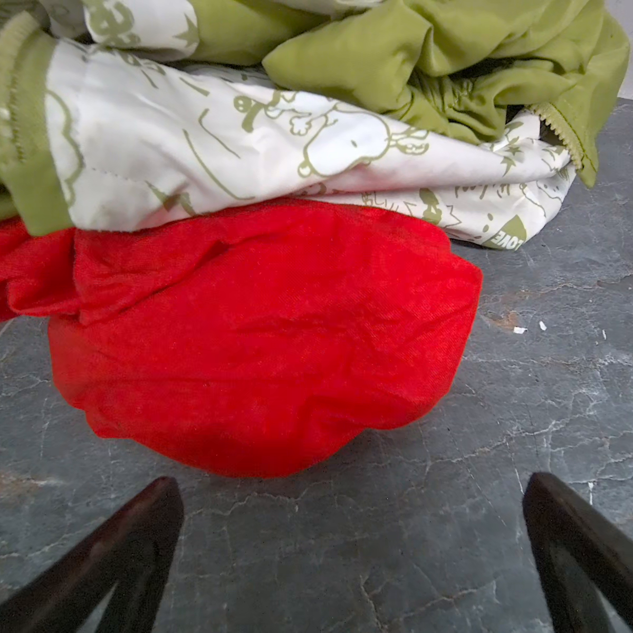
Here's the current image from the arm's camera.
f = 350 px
* **planar gripper move to the white cloth at [170, 143] (cm; use signs: + is left and up):** +5, +8
* **fingertip move to the red cloth at [261, 331] (cm; use signs: + is left and up and forward):** +3, +3, +4
* **the white cloth at [170, 143] depth along approach from the gripper tips (cm):** 4
